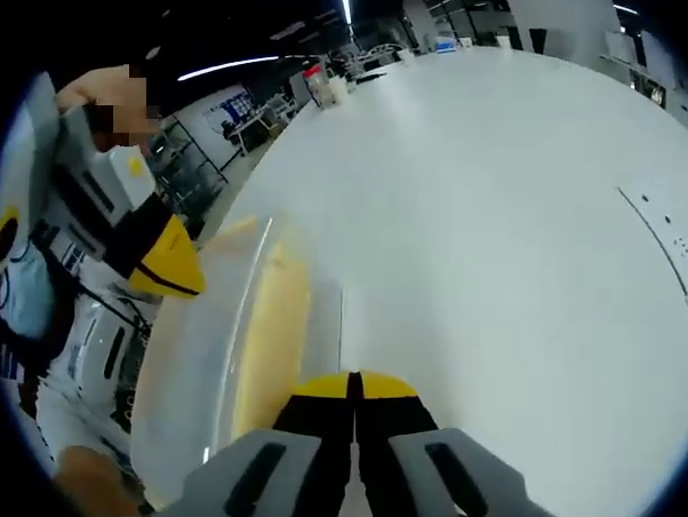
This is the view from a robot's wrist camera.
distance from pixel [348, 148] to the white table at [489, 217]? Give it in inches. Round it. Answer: 10 inches
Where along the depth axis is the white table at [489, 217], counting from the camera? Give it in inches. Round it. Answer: 6 inches
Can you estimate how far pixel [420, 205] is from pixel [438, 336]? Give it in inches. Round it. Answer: 5 inches
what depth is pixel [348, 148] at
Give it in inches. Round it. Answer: 13 inches
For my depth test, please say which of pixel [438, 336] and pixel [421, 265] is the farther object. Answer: pixel [421, 265]
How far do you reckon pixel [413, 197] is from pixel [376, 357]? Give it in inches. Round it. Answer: 6 inches
